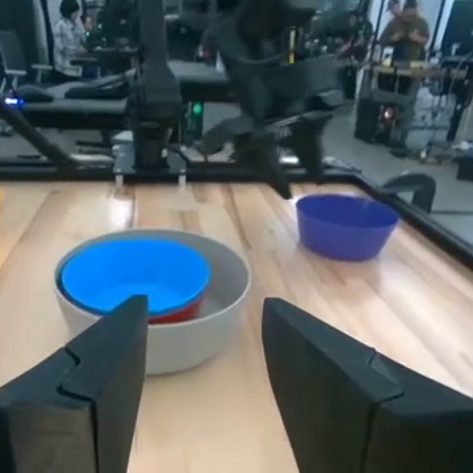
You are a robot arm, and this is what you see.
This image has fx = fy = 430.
To place the dark blue bowl at (327, 227) at the grey bowl at (184, 342), the robot would have to move it horizontally to the left in the image.
To place the red bowl at (184, 314) at the dark blue bowl at (327, 227), the robot would have to move it horizontally to the right in the image.
Sliding the dark blue bowl at (327, 227) over to the grey bowl at (184, 342) would move it in the image in this vertical direction: down.
